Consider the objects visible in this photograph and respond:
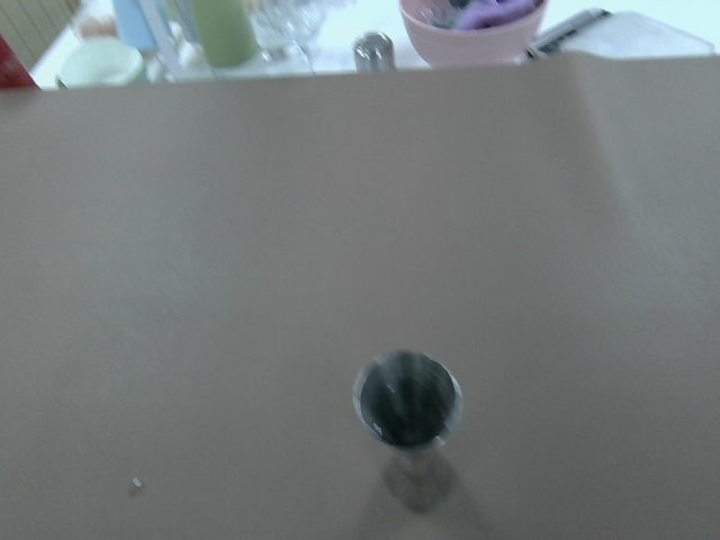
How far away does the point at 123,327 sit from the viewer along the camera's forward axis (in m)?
0.427

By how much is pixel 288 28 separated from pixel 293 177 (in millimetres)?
276

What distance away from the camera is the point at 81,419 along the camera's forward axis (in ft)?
1.252

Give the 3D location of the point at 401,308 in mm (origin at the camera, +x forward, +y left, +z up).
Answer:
(404, -31, -28)

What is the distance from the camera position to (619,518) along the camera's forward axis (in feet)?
0.982

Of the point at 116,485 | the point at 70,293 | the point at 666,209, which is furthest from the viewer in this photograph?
the point at 70,293

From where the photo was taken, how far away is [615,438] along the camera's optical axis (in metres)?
0.326

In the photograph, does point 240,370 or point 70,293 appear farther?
point 70,293

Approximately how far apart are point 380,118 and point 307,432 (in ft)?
1.103

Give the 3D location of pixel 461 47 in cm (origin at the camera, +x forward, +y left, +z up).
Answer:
(64.6, -12.5, 27.8)

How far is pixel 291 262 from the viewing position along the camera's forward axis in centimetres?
44.6

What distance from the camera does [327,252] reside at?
1.468 feet

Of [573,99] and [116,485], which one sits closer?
[116,485]

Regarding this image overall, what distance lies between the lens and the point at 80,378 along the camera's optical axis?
1.320 ft

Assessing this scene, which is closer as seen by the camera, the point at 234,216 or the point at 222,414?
the point at 222,414

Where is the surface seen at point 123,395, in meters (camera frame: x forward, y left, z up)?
(0.389, 0.177, -0.091)

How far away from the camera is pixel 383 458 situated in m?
0.337

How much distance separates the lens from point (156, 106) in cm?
61.5

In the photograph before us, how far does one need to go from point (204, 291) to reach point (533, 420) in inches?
10.82

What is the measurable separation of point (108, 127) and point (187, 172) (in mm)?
145

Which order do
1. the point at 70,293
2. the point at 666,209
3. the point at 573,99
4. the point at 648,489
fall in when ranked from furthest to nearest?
1. the point at 573,99
2. the point at 70,293
3. the point at 666,209
4. the point at 648,489

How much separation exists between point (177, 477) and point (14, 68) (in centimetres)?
64.8

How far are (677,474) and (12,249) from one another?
1.883 ft
